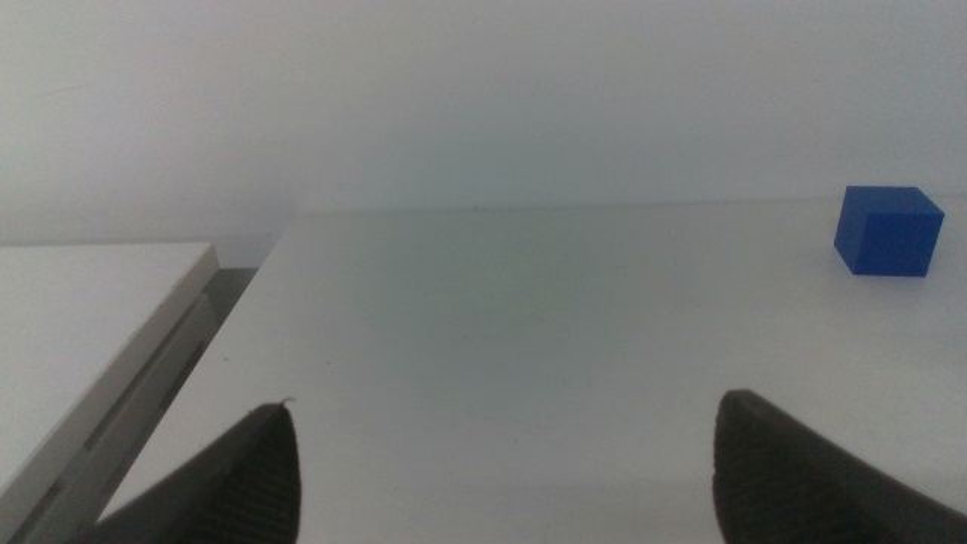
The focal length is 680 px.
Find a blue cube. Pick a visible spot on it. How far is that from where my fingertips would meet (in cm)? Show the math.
Where the fingertips would meet: at (512, 440), depth ≈ 11.9 cm
Blue cube: at (887, 228), depth ≈ 47.7 cm
Ahead = object depth - fingertip depth = 47.7 - 11.9 = 35.8 cm
Right of the fingertips ≈ 27.1 cm
Down from the fingertips ≈ -6.1 cm
Distance = sqrt(ahead^2 + right^2 + down^2) = sqrt(35.8^2 + 27.1^2 + (-6.1)^2) = 45.3 cm
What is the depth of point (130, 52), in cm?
58.6
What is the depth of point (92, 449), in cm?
43.6
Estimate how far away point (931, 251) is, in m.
0.481
